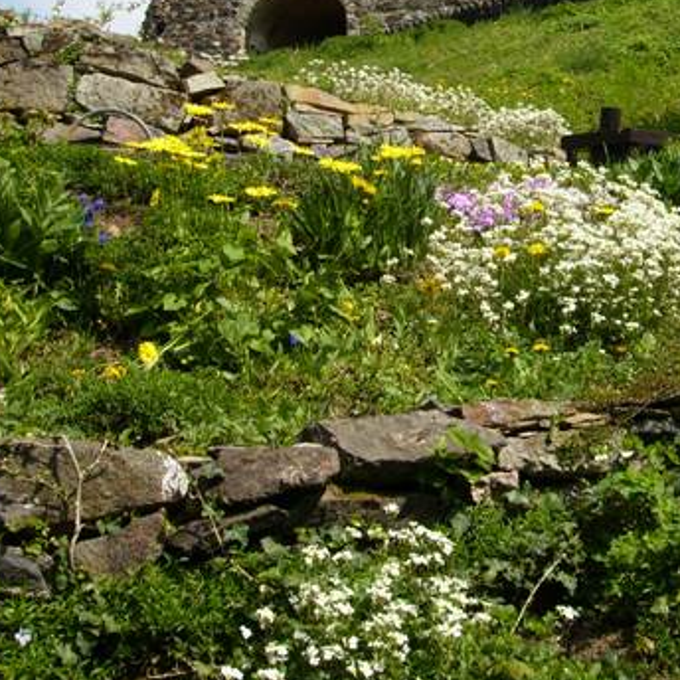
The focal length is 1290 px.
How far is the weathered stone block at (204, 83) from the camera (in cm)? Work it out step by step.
Opposite edges: (184, 88), (225, 80)
True size ≈ 34.8 cm
Size in pixels = √((225 - 184)² + (88 - 80)²) = 42 px
Distance from the camera = focal length · true size / size in pixels = 1290 · 34.8 / 42 = 1068.9 cm
